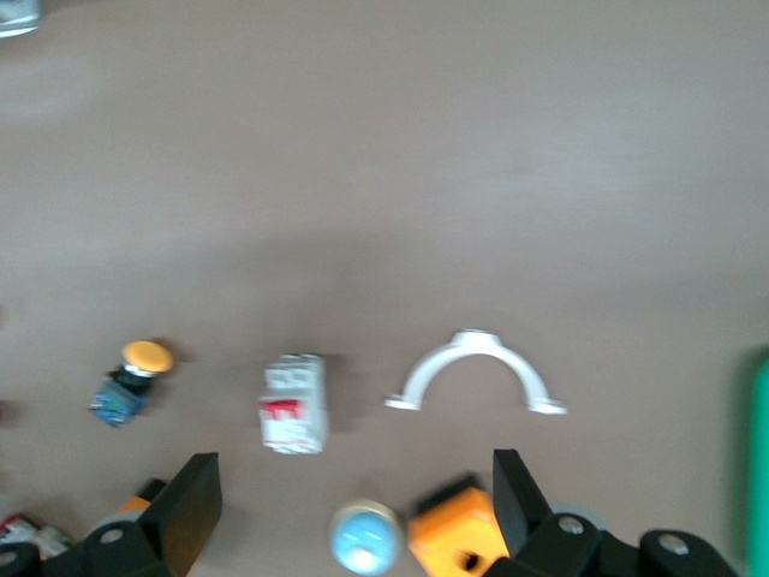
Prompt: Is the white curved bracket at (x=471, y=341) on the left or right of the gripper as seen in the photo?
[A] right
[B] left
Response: A

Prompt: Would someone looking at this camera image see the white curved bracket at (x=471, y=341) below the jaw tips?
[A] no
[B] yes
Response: A

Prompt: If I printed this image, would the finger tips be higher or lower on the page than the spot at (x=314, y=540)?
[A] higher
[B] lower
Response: A

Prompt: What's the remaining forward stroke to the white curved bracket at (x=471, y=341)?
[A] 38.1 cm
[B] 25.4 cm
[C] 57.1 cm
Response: B

